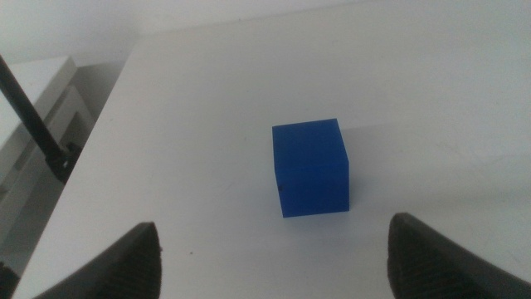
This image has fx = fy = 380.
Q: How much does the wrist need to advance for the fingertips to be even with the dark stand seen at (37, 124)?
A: 12.2 inches
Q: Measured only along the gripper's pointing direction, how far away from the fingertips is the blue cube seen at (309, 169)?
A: 4.5 inches
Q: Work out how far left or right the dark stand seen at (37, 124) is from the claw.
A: 10.3 inches left
